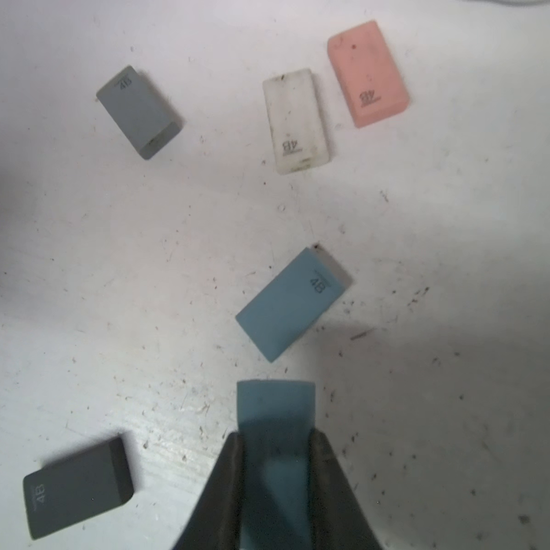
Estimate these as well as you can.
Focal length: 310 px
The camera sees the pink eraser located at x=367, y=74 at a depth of 14.7cm.
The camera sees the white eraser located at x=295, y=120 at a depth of 14.8cm.
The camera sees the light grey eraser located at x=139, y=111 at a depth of 16.2cm.
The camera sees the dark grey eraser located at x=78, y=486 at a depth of 13.3cm.
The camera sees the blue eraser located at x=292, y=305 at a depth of 13.4cm.
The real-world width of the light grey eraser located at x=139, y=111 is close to 2.7cm.
